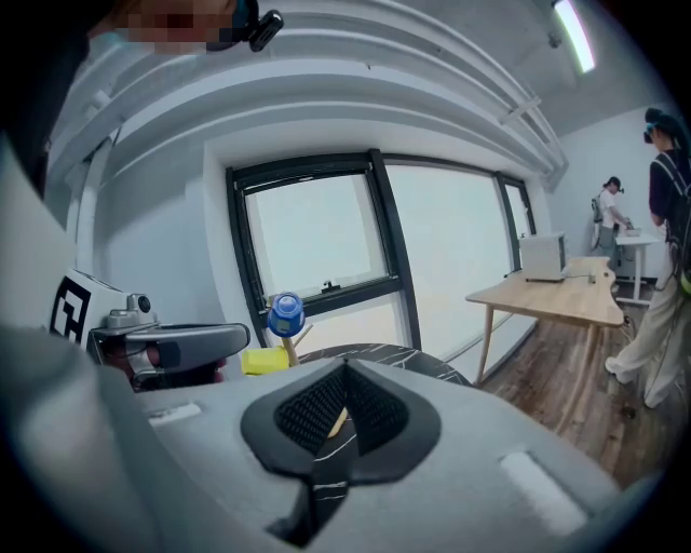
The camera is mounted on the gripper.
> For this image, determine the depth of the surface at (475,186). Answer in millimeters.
1295
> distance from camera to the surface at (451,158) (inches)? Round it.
44
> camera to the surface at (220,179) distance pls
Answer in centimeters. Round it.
65
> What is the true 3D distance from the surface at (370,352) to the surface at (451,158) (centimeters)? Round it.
167
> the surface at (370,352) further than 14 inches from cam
yes
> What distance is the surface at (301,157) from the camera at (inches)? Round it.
34
